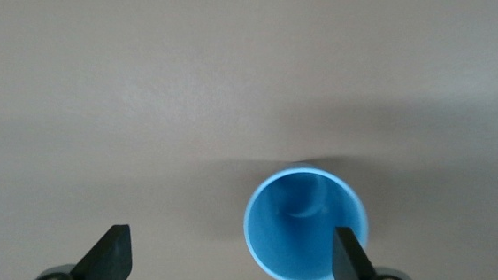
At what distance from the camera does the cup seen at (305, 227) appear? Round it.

Depth: 31 centimetres.

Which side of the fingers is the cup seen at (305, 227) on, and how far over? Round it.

From here, 6 centimetres right.

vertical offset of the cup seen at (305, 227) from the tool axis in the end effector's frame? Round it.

Move 5 centimetres down.

